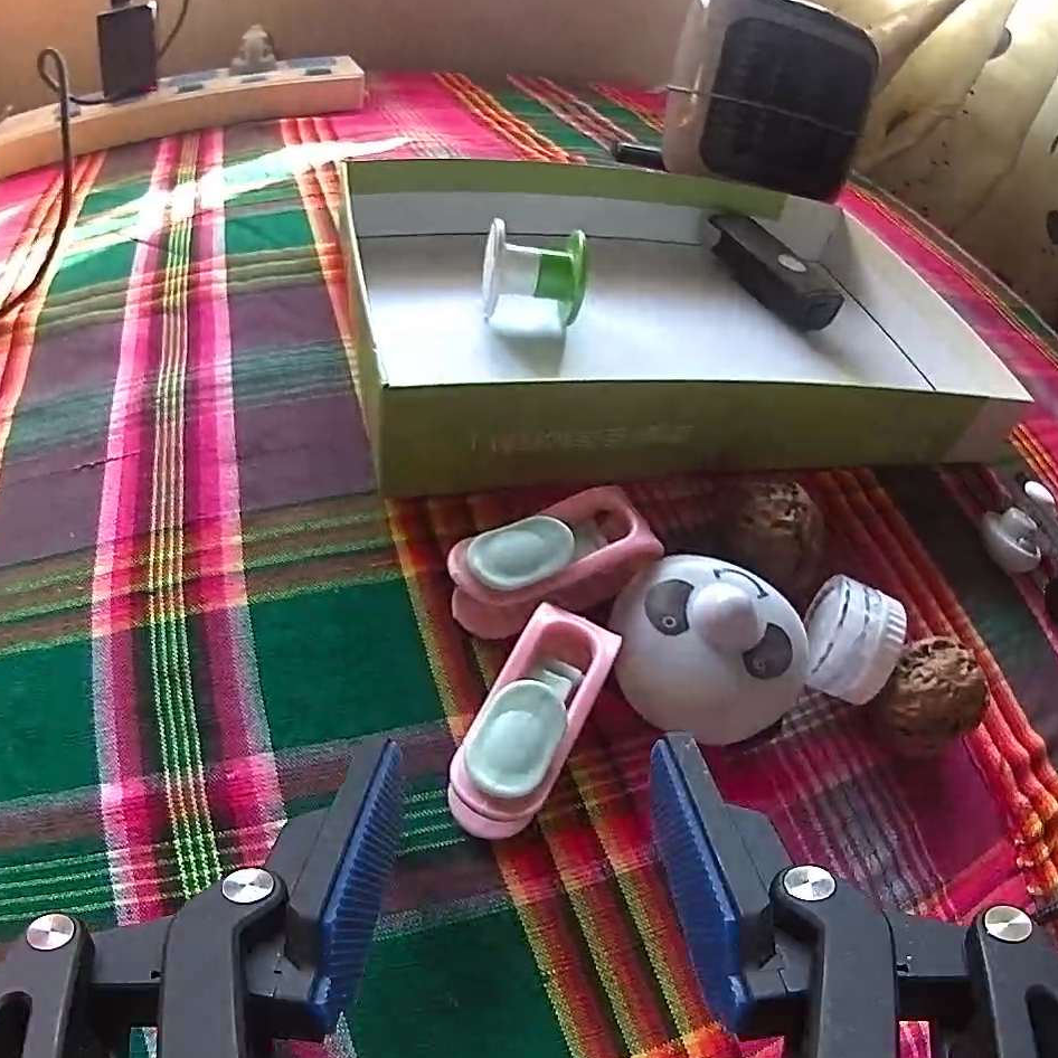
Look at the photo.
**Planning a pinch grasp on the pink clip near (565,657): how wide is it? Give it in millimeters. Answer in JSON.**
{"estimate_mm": 17}

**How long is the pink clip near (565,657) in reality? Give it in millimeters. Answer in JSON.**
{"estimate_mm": 45}

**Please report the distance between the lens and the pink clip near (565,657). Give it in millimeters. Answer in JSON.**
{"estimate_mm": 130}

